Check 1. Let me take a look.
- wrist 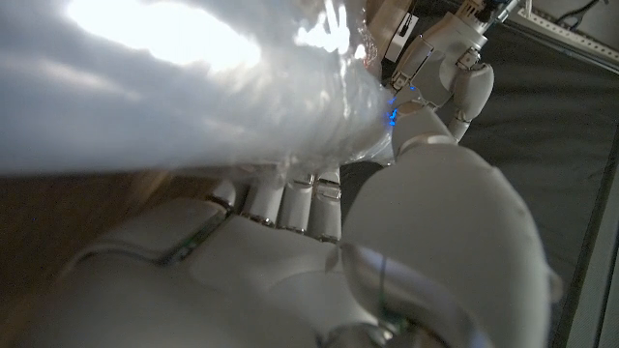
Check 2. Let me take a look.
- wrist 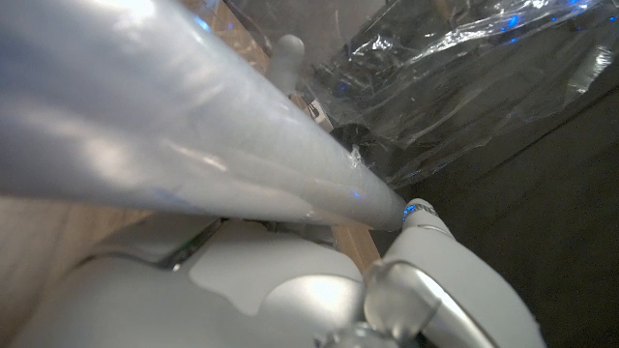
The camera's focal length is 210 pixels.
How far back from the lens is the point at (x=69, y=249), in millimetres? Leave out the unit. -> 104
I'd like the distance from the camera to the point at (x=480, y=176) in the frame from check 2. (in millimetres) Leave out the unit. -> 532
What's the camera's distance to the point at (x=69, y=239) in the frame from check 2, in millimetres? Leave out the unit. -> 105
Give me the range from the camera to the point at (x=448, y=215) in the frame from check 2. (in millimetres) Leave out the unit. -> 540
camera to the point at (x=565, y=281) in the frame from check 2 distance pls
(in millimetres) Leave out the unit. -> 386
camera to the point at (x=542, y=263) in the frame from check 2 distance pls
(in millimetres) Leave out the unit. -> 412
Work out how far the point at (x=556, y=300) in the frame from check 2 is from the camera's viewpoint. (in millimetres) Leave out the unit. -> 384
